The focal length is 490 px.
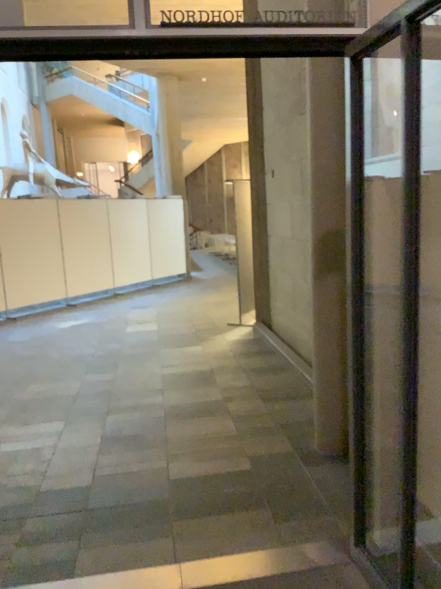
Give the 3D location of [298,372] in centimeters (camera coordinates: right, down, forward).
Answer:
(75, 80, 468)

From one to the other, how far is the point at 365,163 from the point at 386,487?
4.48ft

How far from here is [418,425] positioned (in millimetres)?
1633

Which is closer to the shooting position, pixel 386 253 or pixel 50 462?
pixel 386 253

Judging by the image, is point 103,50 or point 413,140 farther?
point 103,50

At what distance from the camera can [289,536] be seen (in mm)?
2348

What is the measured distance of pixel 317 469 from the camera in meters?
2.92

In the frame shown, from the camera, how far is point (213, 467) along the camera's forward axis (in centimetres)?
303

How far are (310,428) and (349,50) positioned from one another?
2490 millimetres

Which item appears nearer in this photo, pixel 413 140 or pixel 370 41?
pixel 413 140

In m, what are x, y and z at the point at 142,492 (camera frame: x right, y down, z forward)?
(-0.43, 1.15, 2.78)

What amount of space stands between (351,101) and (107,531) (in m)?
2.26

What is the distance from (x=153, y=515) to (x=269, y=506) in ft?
1.97

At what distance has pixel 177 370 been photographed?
193 inches

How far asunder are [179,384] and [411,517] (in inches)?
116

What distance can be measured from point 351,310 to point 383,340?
9.3 inches

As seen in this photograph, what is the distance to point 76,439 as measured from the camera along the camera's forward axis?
350 centimetres

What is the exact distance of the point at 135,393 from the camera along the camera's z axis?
4.34 meters

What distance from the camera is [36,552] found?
2328 millimetres

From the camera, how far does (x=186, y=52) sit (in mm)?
1820

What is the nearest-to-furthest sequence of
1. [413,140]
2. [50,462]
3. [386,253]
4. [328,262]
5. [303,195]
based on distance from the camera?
[413,140] < [386,253] < [328,262] < [50,462] < [303,195]

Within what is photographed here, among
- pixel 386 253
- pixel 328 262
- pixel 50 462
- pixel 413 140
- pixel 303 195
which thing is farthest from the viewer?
pixel 303 195

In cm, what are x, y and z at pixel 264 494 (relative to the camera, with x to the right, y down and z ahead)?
(24, 113, 270)
